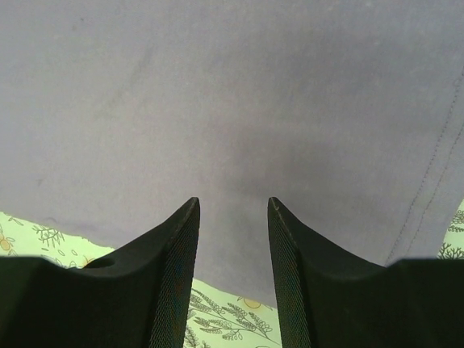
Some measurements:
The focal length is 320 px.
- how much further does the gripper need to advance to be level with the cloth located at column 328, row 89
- Close to 4.9 cm.
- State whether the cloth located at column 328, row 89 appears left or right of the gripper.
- Right.
